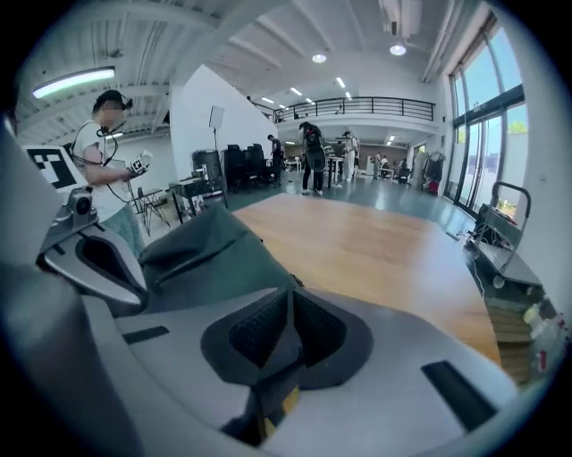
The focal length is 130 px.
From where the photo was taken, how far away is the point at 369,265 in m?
0.32

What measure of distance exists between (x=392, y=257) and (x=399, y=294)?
0.13m

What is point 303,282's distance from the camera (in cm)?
28.5

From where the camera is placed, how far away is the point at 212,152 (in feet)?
8.30

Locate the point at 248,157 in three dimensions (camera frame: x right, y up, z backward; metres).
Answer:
(-1.047, 1.698, -3.196)

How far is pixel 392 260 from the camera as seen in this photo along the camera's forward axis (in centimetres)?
32.0

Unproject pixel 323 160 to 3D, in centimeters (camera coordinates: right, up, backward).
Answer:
(59.1, 108.5, -215.5)

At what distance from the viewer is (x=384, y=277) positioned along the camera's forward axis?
0.27m

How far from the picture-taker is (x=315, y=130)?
2.13 meters

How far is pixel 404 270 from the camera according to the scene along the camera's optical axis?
0.926 ft

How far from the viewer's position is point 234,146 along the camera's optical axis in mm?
2838

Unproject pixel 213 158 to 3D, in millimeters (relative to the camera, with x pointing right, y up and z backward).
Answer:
(-1671, 1438, -2590)

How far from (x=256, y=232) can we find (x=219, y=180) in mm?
1297

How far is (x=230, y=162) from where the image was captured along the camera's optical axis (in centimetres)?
289.9
